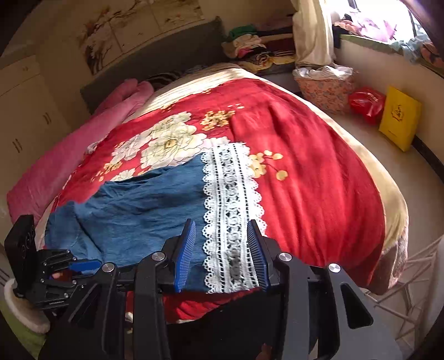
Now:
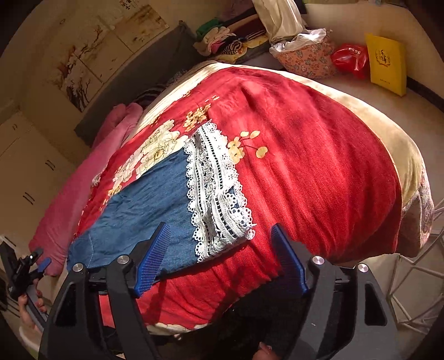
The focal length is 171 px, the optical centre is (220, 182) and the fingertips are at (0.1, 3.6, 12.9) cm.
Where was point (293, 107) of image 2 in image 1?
[315, 143]
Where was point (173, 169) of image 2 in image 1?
[194, 170]
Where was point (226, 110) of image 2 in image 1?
[251, 124]
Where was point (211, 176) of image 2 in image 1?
[232, 184]
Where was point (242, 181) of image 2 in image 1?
[261, 195]
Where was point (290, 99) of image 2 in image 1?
[314, 134]
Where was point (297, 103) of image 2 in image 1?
[319, 140]
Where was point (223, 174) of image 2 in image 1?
[246, 186]
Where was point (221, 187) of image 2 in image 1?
[241, 197]
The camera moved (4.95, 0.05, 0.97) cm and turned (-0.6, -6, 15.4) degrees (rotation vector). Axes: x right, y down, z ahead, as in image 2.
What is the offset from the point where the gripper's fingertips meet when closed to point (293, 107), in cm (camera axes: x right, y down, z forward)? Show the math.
Same point in image 1: (315, 143)
Lens distortion: too large to triangulate
Depth by eye: about 21.1 cm
Right of the camera: about 10.4 cm
Down from the camera: about -10.7 cm
From the fingertips = (right, down, depth) - fingertips = (10.4, -10.7, 21.1) - (0.1, 3.6, 12.9) = (10.3, -14.3, 8.2) cm
Is that point where the fingertips would close? no
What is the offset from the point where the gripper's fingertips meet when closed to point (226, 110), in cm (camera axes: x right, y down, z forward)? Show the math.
Same point in image 1: (251, 124)
Lens distortion: small
Corrected for the turn = (251, 124) rotated by (0.6, 6, -15.4) degrees = (252, 112)
Disparity in x = 252 - 226 = 26 px
Pixels from centre = 252 - 220 = 32 px
Depth = (focal length * move right - pixels from centre * move ahead) / disparity = (171 * 4.95 - 32 * 0.97) / 26 = (846.45 - 31.04) / 26 = 815.41 / 26 = 31.4 cm
Right of the camera: about 1.2 cm
Down from the camera: about -14.1 cm
From the fingertips = (right, down, depth) - fingertips = (1.2, -14.1, 31.4) - (0.1, 3.6, 12.9) = (1.1, -17.7, 18.5) cm
Is that point where the fingertips would close? no
